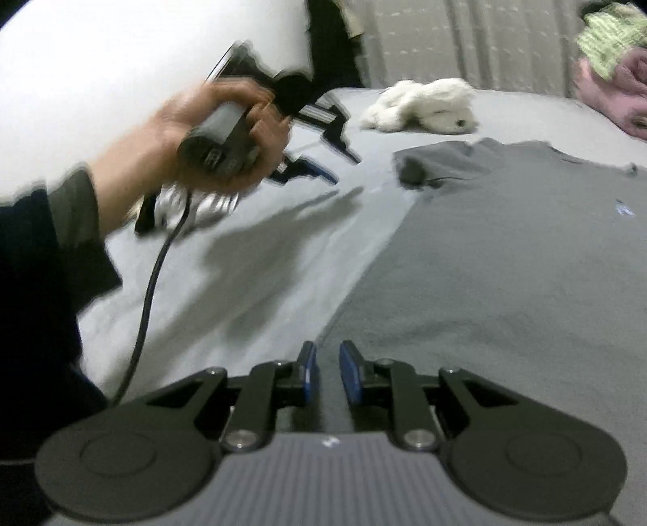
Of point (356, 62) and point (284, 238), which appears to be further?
point (356, 62)

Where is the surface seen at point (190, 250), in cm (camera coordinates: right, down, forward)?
(-16.7, -3.4, 33.4)

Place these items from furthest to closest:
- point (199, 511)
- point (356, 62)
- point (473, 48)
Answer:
point (356, 62) → point (473, 48) → point (199, 511)

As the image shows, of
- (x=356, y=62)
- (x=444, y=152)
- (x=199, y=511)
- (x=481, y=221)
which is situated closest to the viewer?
(x=199, y=511)

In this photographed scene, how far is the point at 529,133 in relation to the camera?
47.5cm

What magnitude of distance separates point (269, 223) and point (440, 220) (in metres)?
0.19

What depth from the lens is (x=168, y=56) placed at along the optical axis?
3.850 feet

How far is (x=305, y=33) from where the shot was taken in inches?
76.67

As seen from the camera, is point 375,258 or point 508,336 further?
point 375,258

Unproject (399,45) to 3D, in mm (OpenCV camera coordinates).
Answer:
(573, -1922, 1884)

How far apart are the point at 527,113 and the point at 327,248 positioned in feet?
2.61

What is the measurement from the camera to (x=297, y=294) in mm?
230

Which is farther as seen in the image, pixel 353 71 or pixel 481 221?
pixel 353 71

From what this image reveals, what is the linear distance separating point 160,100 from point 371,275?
170.3cm

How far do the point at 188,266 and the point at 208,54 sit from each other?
1847 mm

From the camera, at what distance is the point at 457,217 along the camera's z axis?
270 millimetres

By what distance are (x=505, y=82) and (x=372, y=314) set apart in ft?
8.11

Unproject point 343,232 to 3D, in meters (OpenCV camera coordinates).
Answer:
(0.013, -0.045, 0.287)

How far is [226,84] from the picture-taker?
194 mm

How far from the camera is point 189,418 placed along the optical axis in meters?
0.06

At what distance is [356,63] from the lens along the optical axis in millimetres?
2180

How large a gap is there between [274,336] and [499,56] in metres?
2.53

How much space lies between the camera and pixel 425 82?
2.00 meters
